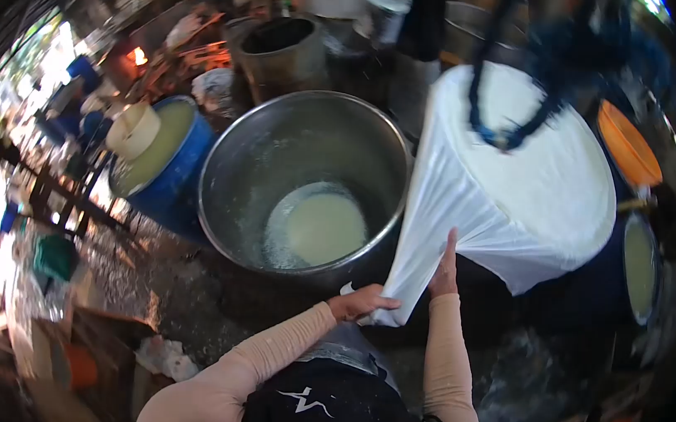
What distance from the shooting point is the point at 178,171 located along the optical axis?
862mm

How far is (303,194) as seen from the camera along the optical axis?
166.2 centimetres

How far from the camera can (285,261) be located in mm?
1484

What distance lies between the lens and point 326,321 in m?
0.467

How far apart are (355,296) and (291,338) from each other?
0.157 m

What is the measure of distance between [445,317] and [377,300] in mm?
145

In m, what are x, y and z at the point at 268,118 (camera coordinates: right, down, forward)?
(-0.328, -0.442, 1.135)

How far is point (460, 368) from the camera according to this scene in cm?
35.6

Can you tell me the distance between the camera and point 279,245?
1.567 m

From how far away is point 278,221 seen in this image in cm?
159.5

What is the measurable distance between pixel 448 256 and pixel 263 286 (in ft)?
3.715

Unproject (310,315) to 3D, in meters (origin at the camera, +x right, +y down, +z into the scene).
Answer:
(-0.052, 0.203, 0.463)

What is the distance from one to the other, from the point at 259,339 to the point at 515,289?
2.698ft

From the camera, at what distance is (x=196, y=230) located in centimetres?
123.6

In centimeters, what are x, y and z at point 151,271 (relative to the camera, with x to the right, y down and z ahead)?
(-143.9, 48.1, 155.3)

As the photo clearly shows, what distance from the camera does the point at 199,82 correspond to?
1694mm
